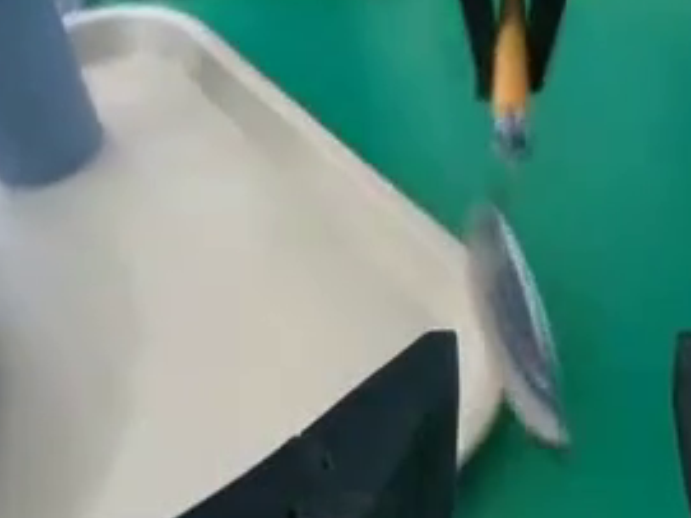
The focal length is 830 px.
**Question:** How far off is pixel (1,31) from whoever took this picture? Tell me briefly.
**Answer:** Approximately 356 mm.

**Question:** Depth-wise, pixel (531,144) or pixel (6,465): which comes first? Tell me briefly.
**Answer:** I'd say pixel (6,465).

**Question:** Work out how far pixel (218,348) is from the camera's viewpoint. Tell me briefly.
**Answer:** Somewhere near 339 mm.

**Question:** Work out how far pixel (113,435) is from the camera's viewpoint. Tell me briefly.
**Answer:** I'd say 324 mm.

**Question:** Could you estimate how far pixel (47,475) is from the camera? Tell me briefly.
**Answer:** 319 mm, roughly.

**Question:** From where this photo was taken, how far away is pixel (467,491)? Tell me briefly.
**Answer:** I'd say 283 mm.

